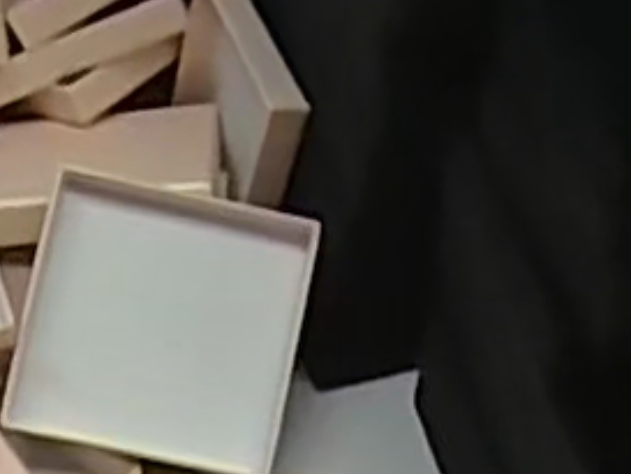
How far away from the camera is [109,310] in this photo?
0.411 metres

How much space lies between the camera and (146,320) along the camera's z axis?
0.413 m

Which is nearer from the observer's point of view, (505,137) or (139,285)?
(505,137)

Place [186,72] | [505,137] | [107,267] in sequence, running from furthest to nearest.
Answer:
[186,72] > [107,267] > [505,137]

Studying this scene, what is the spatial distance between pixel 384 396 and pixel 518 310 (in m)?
0.105

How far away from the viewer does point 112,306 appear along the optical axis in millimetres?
412

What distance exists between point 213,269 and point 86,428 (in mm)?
57

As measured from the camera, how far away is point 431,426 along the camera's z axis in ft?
1.415

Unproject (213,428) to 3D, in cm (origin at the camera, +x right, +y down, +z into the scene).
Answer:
(-2.9, 5.4, 41.3)

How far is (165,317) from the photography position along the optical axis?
0.414 meters

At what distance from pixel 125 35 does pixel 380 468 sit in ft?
0.528

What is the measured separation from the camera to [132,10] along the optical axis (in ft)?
1.532

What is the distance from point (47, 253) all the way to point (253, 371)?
0.067m

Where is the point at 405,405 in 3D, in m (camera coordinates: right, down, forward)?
(0.027, 0.051, 0.438)

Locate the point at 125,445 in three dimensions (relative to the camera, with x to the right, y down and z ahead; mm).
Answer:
(-53, 58, 408)

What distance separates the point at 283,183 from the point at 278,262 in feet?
0.100

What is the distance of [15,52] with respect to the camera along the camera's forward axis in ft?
1.518

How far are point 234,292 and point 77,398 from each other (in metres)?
0.053

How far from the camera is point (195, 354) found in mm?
414

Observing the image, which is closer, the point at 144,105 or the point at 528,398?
the point at 528,398

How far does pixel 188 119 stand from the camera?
1.593ft

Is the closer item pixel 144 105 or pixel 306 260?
pixel 306 260

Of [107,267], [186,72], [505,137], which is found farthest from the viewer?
[186,72]
